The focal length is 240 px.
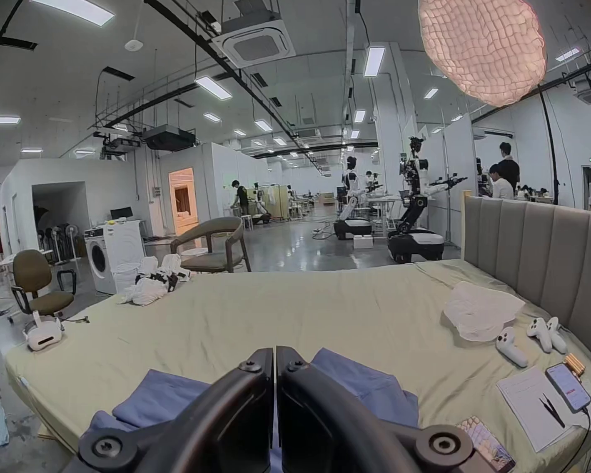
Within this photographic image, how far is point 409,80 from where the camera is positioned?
5971 mm

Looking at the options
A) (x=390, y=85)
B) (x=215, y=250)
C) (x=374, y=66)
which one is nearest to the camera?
(x=215, y=250)

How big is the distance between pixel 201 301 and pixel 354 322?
2.157 feet

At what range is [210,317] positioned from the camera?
0.812 metres

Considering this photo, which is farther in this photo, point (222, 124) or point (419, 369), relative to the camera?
point (222, 124)

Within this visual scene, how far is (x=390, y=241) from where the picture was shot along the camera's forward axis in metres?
2.798

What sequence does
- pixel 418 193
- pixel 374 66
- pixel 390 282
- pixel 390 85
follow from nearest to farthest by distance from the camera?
pixel 390 282
pixel 418 193
pixel 374 66
pixel 390 85

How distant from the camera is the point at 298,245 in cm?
449.1

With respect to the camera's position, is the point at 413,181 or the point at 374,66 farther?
the point at 374,66

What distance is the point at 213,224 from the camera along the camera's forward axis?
2.146m

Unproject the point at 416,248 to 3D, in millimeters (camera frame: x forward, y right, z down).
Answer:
(2571, 1425, 125)

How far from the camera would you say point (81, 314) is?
0.795 m

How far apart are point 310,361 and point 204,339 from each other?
34.4cm

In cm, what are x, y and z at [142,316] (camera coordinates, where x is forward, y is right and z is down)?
(81.6, -63.8, 33.4)

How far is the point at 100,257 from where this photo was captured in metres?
2.224

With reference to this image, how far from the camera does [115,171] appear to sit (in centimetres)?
629.2

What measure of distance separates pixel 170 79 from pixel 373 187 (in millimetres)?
6608

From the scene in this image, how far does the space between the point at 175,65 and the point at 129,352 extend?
735.2 centimetres

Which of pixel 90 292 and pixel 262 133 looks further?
pixel 262 133

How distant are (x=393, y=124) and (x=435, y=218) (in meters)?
3.223

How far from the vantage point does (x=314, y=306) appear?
84.8 cm

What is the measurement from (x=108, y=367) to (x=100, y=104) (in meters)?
9.129

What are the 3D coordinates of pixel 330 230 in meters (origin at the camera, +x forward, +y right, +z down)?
(5.505, 0.809, -0.138)
